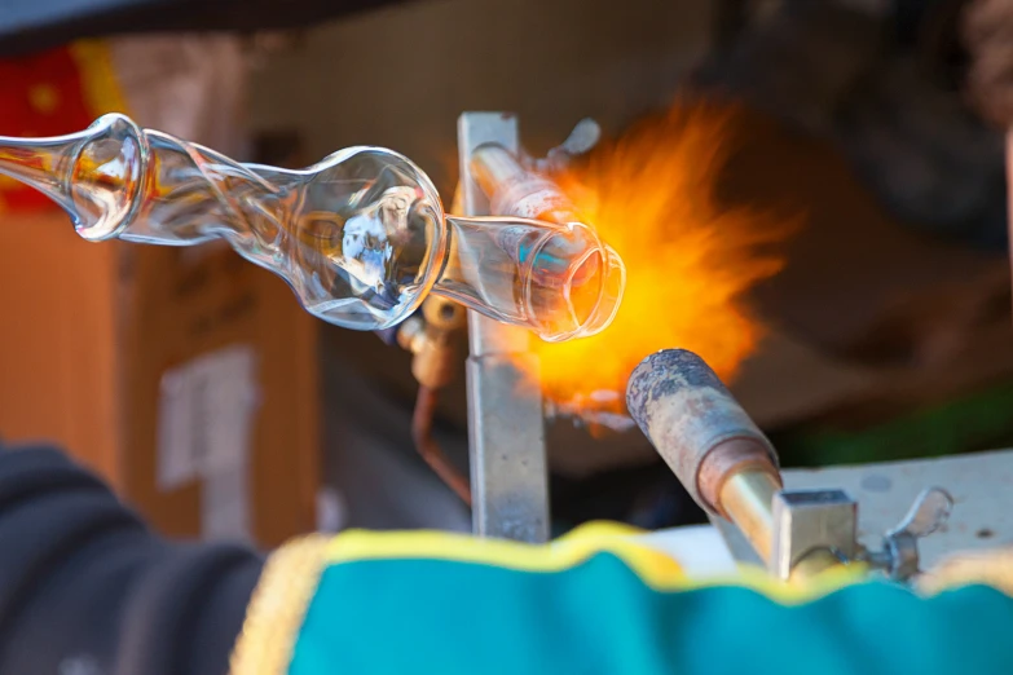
The maximum extent of the glass neck located at (x=532, y=274) is roughly 66mm.
The real width of the white label on box is roughly 84mm.
The actual length of the white label on box is close to 166mm.
A grasp on the metal stand requires a jaw opening of about 28mm.
The glass neck located at (x=532, y=274) has a width of 39mm.
